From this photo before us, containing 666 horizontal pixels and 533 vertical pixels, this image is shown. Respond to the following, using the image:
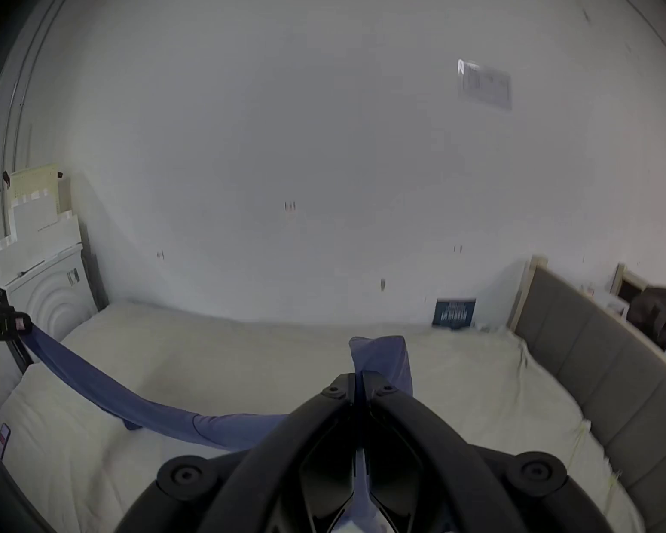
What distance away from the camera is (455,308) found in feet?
3.02

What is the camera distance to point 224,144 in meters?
0.75

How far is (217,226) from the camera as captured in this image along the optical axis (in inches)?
33.56

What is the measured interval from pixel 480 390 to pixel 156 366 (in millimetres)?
1051

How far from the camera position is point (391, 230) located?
2.719 feet

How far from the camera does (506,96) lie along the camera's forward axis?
24.08 inches

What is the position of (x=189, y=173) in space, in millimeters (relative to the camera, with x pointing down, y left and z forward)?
(-347, 547, 787)

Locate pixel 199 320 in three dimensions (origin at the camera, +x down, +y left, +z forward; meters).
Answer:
(0.235, 0.596, 0.974)

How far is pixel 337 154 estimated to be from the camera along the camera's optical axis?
75.1 cm

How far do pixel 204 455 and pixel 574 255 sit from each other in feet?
5.34

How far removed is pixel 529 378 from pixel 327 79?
1.16 meters

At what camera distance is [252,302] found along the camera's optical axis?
0.95 metres

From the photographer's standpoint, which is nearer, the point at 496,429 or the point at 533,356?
the point at 496,429

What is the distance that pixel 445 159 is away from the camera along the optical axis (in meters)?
0.73

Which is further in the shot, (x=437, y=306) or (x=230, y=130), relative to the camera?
(x=437, y=306)

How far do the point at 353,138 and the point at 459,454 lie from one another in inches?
32.62

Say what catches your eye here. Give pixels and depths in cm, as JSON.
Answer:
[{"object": "dark blue card", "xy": [455, 314], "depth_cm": 93.1}]
